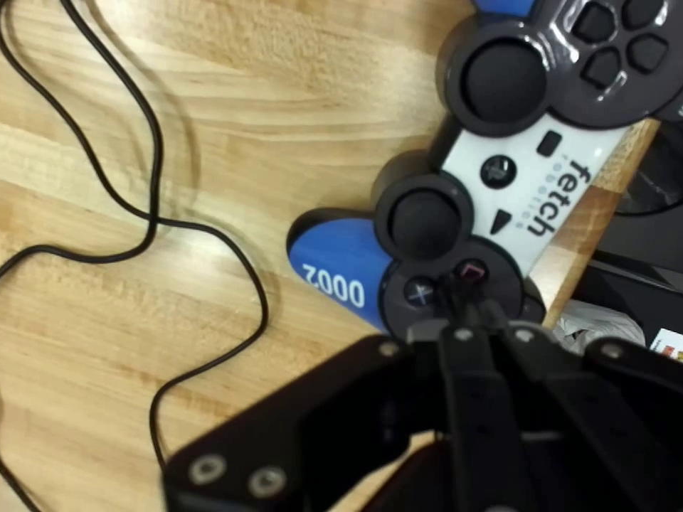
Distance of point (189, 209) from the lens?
I'd estimate 23 centimeters.
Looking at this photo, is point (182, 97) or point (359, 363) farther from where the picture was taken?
Point (182, 97) sits farther back.
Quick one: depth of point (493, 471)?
I'd say 7 centimeters.
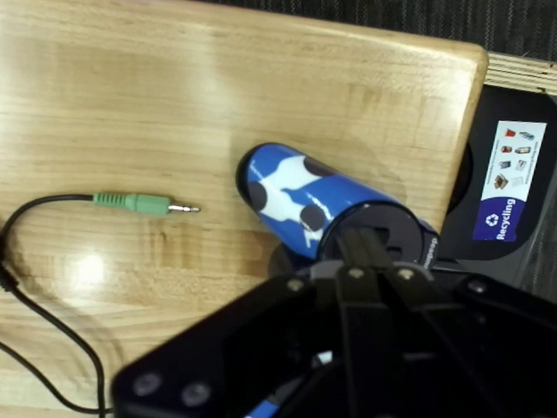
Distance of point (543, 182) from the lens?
I'd estimate 71 centimeters.
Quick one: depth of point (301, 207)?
I'd say 18 centimeters.
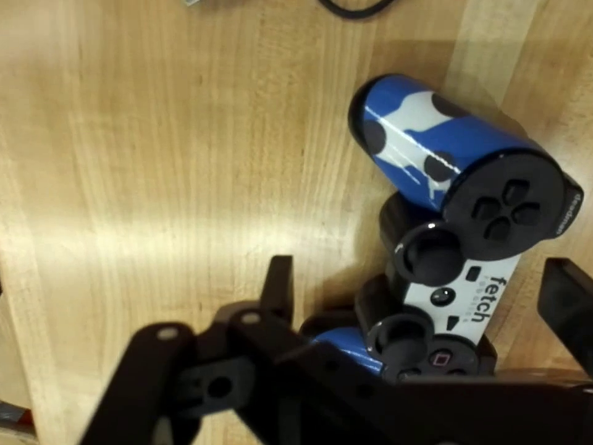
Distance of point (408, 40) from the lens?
I'd estimate 18 centimeters.
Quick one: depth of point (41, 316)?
I'd say 28 centimeters.
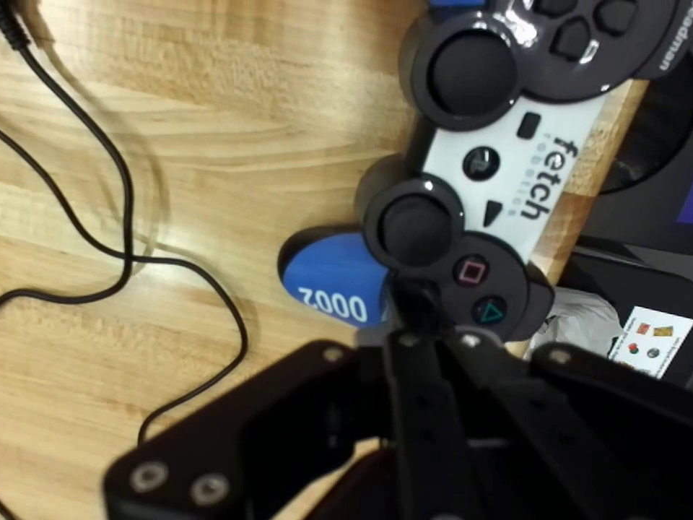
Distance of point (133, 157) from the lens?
I'd estimate 21 centimeters.
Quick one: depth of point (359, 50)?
I'd say 19 centimeters.
